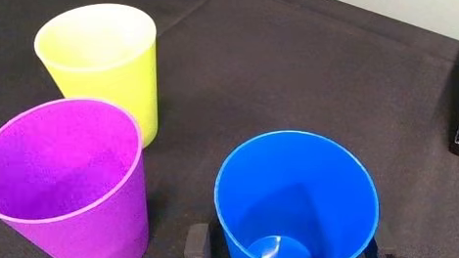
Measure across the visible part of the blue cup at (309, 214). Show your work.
Real size ≈ 6.2 cm
Opposite edges: (226, 239), (376, 195)
Apparent size = √((376 − 226)² + (239 − 195)²) = 156 px
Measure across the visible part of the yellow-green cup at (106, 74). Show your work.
Real size ≈ 5.4 cm
Opposite edges: (51, 76), (156, 74)
Apparent size = √((156 − 51)² + (76 − 74)²) = 105 px
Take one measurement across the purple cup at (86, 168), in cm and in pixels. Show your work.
Real size ≈ 6.3 cm
Opposite edges: (33, 242), (127, 112)
Apparent size = √((127 − 33)² + (242 − 112)²) = 160 px
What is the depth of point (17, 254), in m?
0.206
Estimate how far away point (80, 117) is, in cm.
18.1
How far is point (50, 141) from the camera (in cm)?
18.1
